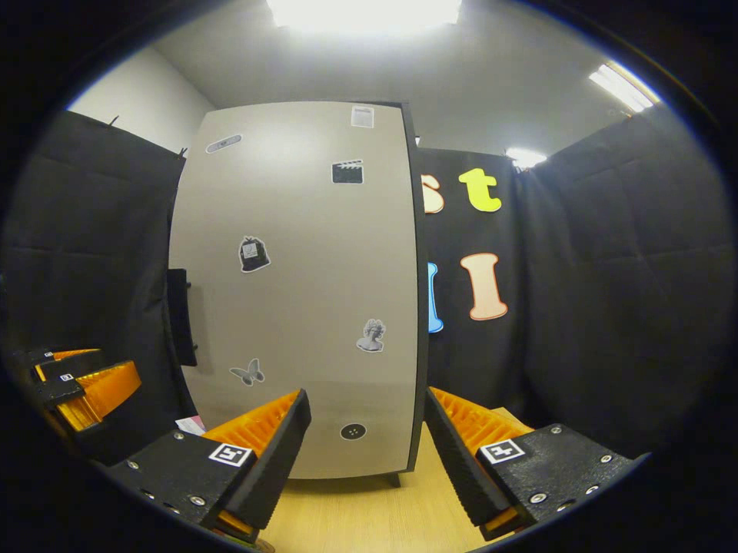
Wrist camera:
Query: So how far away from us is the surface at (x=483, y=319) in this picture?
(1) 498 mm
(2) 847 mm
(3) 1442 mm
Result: 2
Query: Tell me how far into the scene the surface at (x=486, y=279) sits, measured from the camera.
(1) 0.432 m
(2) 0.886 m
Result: 2
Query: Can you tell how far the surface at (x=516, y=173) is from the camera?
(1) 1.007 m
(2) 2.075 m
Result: 1
